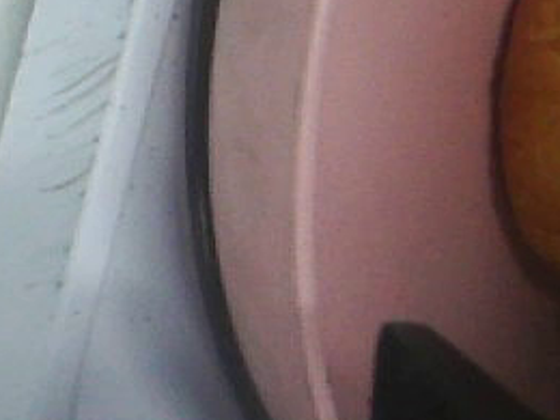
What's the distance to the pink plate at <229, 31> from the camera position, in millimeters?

Its depth is about 149 millimeters.

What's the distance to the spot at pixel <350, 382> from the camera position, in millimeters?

Its depth is about 210 millimeters.

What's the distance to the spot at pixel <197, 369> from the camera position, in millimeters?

Its depth is about 198 millimeters.

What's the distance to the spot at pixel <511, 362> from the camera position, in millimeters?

Its depth is about 251 millimeters.

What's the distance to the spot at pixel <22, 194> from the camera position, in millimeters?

Its depth is about 173 millimeters.

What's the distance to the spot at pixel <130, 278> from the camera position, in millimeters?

Its depth is about 180 millimeters.

